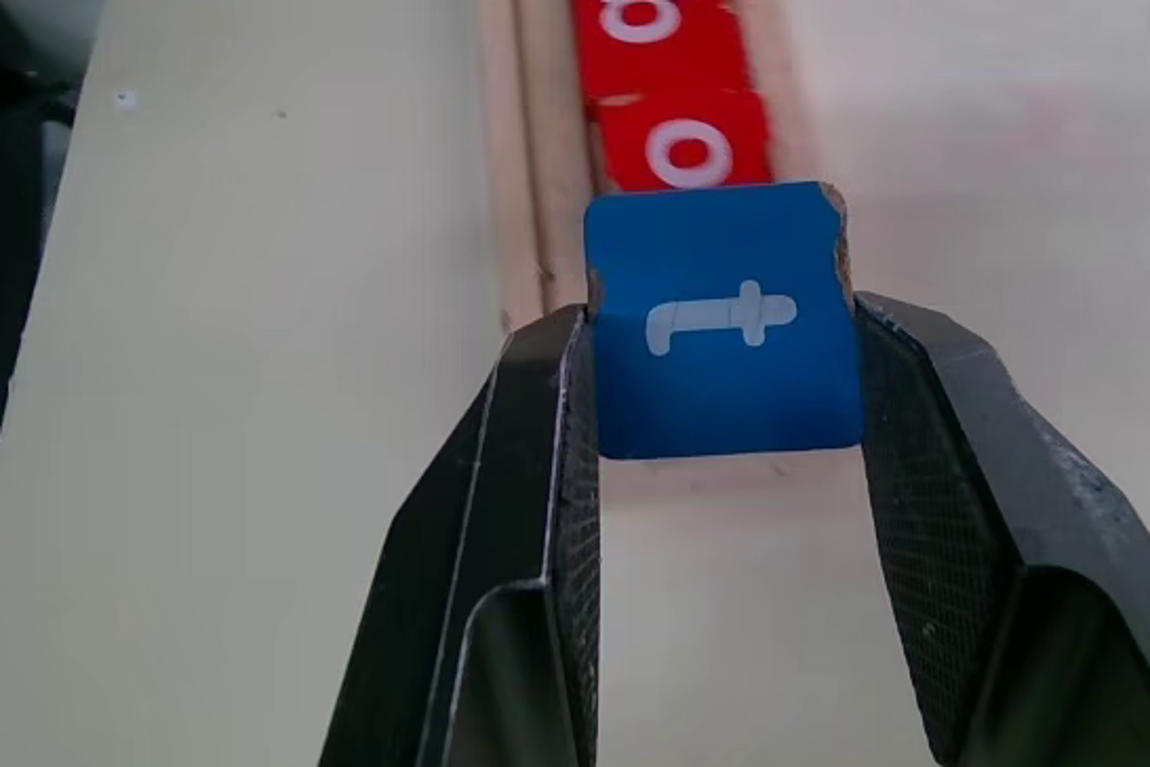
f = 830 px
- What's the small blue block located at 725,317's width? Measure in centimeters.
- about 3.0 cm
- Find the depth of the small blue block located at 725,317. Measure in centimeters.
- about 9.6 cm
